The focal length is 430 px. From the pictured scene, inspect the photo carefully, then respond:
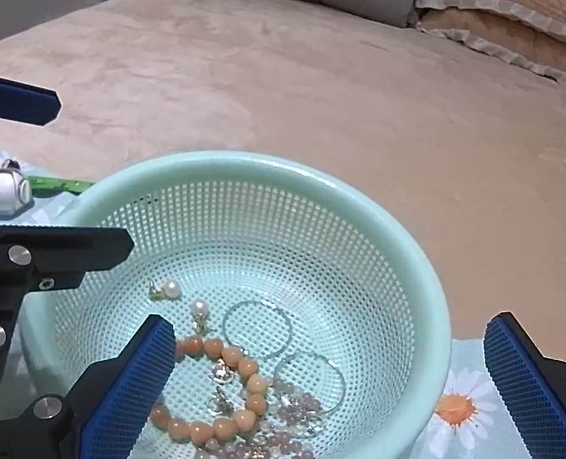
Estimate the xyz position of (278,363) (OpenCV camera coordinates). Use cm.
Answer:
(-0.3, 8.1, 24.7)

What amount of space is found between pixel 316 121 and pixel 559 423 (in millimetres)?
465

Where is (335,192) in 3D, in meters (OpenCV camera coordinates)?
(0.032, -0.023, 0.261)

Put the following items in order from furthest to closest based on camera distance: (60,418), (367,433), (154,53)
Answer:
(154,53)
(367,433)
(60,418)

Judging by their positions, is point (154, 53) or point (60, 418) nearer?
point (60, 418)

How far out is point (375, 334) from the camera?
0.814 feet

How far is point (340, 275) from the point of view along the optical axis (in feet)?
0.907

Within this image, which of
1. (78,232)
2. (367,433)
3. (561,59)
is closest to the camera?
(78,232)

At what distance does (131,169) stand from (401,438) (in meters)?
0.203

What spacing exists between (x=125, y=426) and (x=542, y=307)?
1.095ft

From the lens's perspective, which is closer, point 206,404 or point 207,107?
point 206,404

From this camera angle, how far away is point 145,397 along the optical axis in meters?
0.099

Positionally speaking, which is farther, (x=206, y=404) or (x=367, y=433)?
(x=206, y=404)

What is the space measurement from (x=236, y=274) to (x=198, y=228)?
4.2 centimetres

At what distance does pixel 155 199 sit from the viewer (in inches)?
10.09

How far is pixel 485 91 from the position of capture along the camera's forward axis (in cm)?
73.1

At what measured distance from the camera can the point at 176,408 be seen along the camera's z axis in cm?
21.7

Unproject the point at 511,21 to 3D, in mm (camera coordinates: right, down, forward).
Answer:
(649, -598, 990)

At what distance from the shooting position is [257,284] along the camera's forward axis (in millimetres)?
292

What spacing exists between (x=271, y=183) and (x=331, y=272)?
7.0 cm

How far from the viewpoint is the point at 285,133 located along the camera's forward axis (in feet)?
1.514

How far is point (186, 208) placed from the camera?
0.274m

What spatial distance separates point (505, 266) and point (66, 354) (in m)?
0.341
